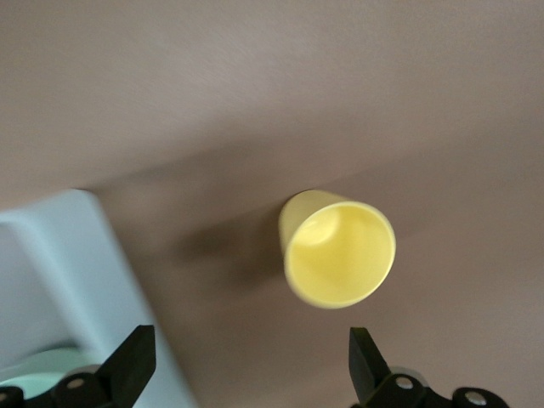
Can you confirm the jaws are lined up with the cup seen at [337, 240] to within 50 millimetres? no
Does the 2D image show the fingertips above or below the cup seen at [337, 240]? below
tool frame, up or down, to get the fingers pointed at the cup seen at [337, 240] up
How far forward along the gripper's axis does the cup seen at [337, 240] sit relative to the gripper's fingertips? 13.1 centimetres
